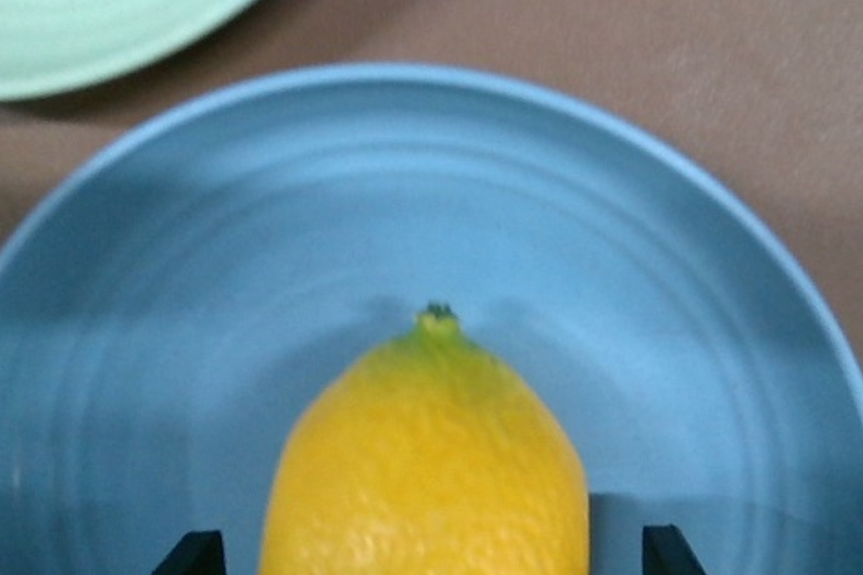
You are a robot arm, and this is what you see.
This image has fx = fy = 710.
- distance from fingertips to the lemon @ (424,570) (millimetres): 55
